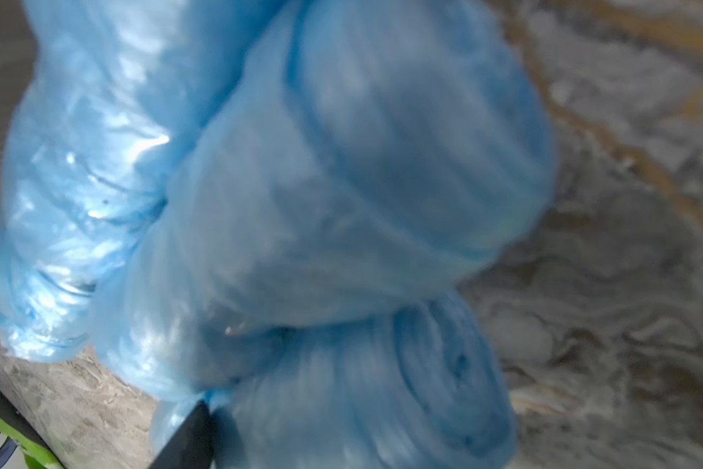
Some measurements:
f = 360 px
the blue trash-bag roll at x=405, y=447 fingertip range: 44 mm.
